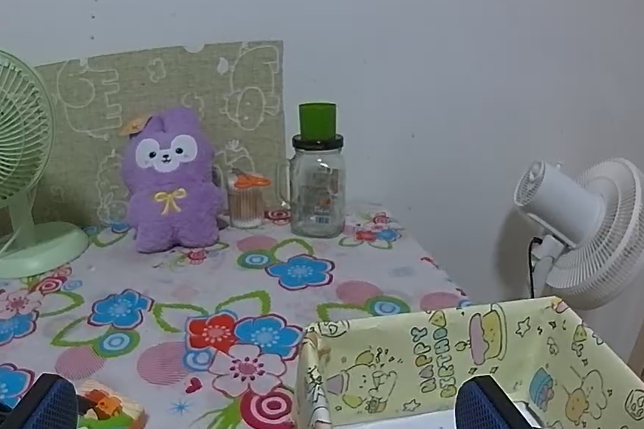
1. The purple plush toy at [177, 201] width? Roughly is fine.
5 inches
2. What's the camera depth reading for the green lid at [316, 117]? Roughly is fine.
23 inches
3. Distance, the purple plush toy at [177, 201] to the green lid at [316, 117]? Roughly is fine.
9 inches
